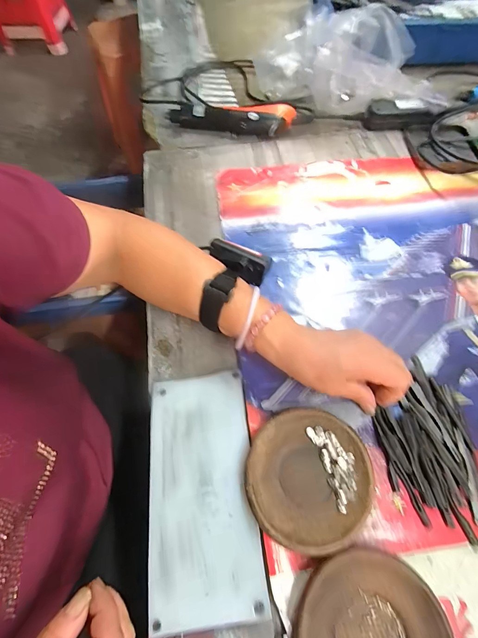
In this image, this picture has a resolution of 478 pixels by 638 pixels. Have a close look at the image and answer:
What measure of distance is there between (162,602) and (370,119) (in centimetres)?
68.3

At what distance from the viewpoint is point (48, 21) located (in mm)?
1804

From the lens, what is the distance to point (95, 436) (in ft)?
1.19

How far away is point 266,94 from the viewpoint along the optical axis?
0.57 m

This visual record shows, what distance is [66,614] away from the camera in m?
0.21

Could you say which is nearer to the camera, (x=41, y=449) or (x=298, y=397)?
(x=41, y=449)

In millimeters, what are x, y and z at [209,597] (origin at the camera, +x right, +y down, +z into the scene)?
(-23, 219, 246)

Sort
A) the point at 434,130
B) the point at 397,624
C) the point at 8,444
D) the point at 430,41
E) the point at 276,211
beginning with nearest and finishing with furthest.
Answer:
the point at 8,444 → the point at 397,624 → the point at 276,211 → the point at 434,130 → the point at 430,41

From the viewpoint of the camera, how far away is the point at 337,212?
0.45m

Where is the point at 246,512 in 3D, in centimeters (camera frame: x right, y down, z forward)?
(0.6, 16.9, 27.2)

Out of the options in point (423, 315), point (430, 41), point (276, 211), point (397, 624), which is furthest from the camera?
point (430, 41)

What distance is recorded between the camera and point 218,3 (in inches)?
31.41

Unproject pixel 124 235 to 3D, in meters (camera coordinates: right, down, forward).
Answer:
(-0.107, -0.078, 0.292)

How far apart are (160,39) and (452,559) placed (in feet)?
3.31

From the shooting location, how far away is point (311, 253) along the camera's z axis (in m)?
0.41

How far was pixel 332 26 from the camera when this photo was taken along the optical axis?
467mm

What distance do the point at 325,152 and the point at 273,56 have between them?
0.20m

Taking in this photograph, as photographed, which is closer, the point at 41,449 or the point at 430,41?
the point at 41,449

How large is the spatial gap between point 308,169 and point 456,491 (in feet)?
1.48

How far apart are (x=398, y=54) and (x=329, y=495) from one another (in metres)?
0.64

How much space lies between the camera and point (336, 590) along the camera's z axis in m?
0.25

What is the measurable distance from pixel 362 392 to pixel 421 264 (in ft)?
0.69

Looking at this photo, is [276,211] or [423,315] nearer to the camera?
[423,315]
